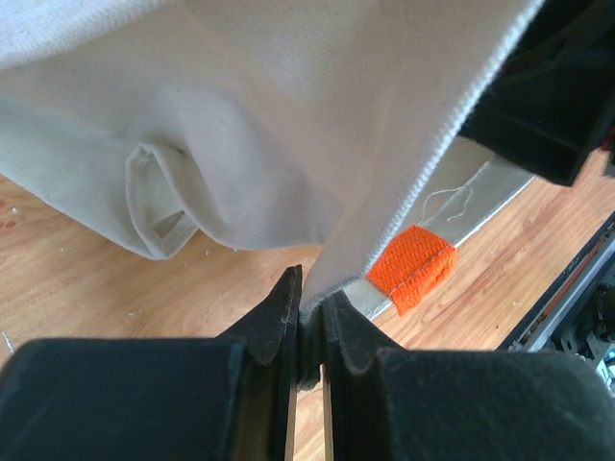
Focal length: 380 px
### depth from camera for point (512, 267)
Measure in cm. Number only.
37.8

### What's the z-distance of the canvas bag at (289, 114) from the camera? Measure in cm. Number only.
10.7

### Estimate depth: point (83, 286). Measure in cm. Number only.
19.4

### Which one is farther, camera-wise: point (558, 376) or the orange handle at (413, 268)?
orange handle at (413, 268)

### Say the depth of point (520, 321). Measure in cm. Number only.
37.6

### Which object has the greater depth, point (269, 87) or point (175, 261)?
point (175, 261)

